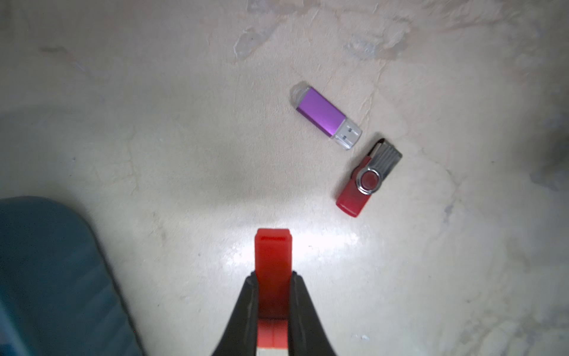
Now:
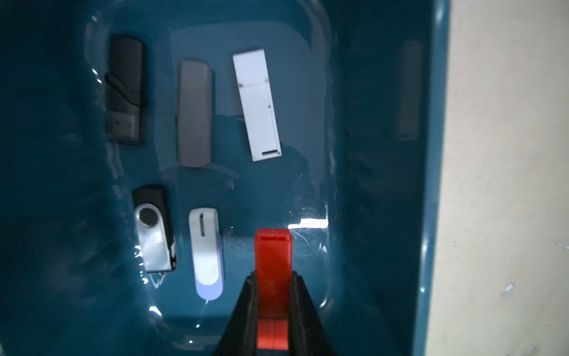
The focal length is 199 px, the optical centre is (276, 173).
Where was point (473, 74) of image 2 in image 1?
[210, 236]
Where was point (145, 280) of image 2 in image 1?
out of view
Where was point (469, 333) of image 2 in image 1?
out of view
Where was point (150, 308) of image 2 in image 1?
out of view
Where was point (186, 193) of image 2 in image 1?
out of view
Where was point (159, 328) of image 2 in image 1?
out of view
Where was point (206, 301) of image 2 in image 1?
out of view
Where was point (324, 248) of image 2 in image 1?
out of view
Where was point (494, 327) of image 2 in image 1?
out of view
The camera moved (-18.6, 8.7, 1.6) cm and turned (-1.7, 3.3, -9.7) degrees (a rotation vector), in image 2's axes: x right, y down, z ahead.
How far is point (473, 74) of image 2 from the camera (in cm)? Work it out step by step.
Match in image 1: (210, 236)
Lens distortion: small, but non-square pixels can throw off triangulation
Depth by eye ≈ 12.5 cm
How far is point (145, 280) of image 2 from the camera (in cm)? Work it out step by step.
Match in image 1: out of view, so can't triangulate
Depth by eye ≈ 13.6 cm
